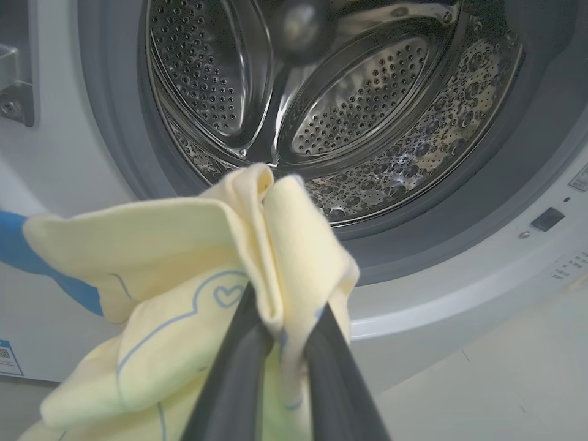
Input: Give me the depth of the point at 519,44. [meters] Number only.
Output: 0.209
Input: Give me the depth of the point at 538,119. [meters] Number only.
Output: 0.214
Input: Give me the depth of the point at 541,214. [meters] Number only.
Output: 0.234
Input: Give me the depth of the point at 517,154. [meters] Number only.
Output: 0.228
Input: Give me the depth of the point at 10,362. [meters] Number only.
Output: 0.268
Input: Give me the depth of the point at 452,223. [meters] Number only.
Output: 0.253
